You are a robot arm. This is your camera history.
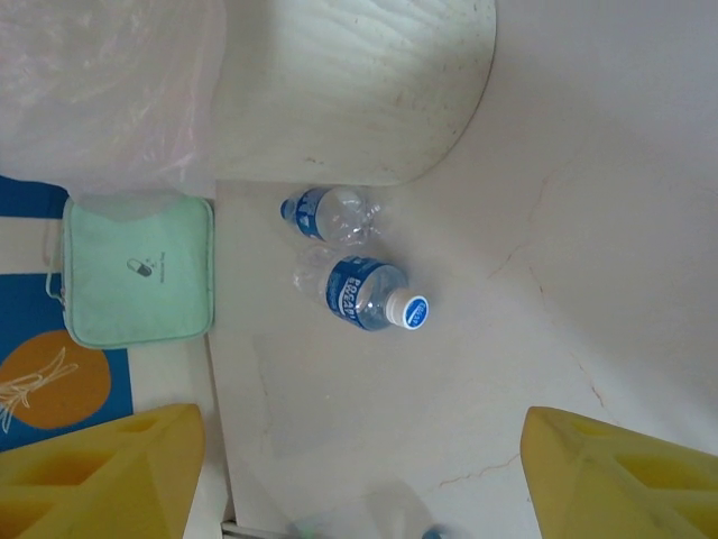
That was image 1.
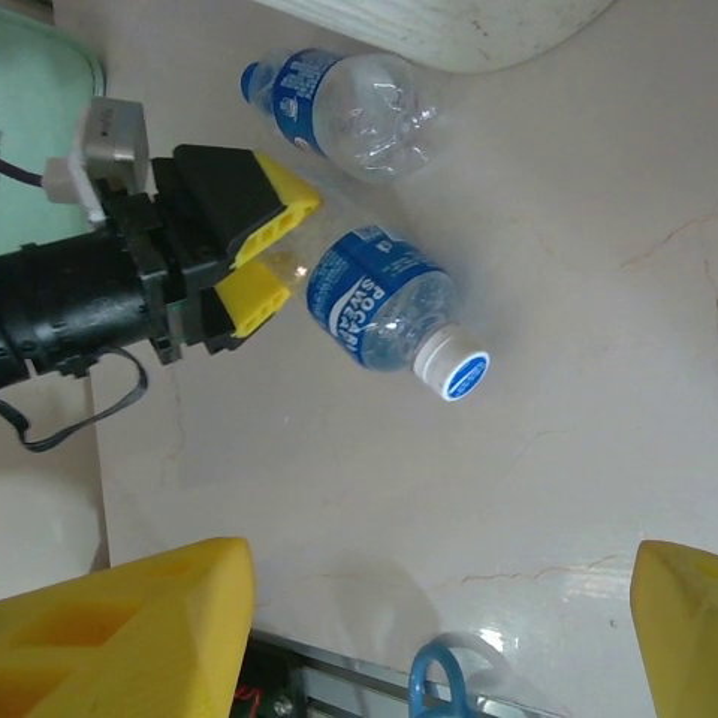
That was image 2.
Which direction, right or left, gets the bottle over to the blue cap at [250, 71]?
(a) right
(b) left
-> b
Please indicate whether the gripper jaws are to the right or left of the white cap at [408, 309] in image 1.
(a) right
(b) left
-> b
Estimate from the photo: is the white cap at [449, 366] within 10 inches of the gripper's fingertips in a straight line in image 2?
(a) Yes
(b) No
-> a
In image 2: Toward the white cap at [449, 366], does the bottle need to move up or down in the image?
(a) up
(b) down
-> b
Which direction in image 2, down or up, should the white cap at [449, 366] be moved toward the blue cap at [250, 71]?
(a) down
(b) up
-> b
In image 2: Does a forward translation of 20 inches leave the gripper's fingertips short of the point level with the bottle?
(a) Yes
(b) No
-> b
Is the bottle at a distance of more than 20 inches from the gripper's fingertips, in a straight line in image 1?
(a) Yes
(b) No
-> b
